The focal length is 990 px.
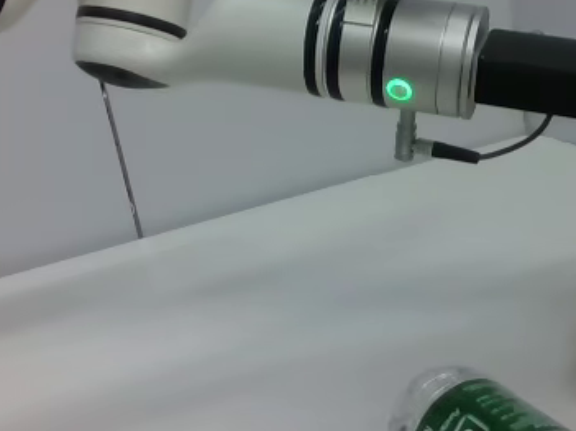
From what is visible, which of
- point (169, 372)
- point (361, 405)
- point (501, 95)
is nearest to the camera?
point (501, 95)

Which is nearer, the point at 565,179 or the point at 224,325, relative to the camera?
the point at 224,325

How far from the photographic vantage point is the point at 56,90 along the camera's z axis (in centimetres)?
86.6

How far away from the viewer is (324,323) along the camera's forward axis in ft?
2.21

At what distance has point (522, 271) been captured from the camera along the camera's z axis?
27.21 inches

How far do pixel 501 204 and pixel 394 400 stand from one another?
305mm

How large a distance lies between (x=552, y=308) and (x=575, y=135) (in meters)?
0.35

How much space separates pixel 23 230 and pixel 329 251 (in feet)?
0.92

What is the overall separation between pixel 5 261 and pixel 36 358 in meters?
0.21

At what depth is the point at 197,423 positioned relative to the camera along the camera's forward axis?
1.918 ft

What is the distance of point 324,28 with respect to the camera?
0.49m

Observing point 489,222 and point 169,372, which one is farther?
point 489,222

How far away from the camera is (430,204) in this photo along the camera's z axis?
33.62 inches

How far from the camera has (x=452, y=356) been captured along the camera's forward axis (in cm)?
59.8

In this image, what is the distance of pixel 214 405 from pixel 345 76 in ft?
0.73

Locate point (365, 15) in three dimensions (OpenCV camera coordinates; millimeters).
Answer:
(38, -98, 481)

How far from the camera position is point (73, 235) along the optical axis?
2.978 feet

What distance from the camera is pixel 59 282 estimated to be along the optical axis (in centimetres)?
84.5

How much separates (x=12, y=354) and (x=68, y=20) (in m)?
0.29

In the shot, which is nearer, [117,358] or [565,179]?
[117,358]

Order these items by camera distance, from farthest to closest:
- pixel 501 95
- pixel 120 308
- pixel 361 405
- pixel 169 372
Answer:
pixel 120 308 → pixel 169 372 → pixel 361 405 → pixel 501 95

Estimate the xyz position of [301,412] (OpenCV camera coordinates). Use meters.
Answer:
(0.008, 0.111, 0.573)

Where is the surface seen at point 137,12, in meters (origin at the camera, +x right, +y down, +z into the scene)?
(-0.079, -0.106, 0.522)
